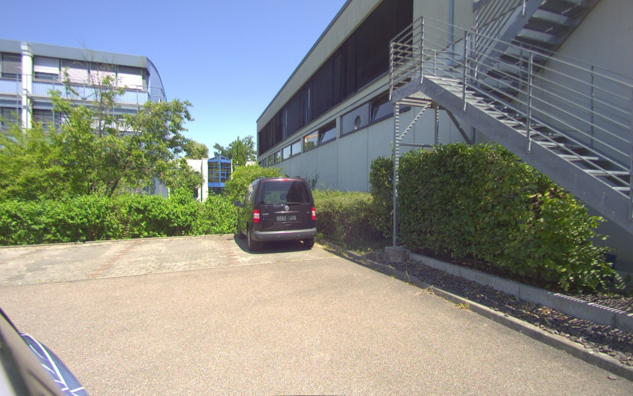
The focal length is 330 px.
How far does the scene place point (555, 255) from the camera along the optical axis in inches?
145

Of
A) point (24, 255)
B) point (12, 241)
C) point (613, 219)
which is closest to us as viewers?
point (613, 219)

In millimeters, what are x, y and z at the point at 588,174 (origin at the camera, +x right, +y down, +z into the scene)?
(2794, -220, 3317)

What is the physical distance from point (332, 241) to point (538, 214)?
584cm

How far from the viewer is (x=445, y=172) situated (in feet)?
17.0

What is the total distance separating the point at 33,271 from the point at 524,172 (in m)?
8.89

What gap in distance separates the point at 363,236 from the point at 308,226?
1354 millimetres

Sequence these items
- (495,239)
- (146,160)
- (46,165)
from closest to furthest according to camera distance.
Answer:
(495,239)
(46,165)
(146,160)

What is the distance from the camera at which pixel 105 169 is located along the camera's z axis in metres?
12.9

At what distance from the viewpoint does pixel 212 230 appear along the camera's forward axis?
453 inches

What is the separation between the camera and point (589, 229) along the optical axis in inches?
137

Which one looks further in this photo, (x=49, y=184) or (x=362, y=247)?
(x=49, y=184)

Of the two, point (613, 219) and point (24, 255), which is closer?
point (613, 219)

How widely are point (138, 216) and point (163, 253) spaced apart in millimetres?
3379

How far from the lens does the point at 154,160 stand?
13.8 meters

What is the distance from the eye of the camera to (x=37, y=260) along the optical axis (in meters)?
7.80

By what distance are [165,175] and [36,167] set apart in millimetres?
3996

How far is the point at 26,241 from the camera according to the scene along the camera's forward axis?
9946 mm

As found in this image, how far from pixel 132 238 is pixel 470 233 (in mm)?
10681

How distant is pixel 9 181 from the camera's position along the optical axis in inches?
395

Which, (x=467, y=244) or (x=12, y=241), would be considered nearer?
(x=467, y=244)

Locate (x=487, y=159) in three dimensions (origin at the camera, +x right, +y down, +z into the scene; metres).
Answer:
(2.37, -0.49, 4.44)

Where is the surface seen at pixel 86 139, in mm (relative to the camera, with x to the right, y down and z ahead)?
(-7209, -1783, 10518)
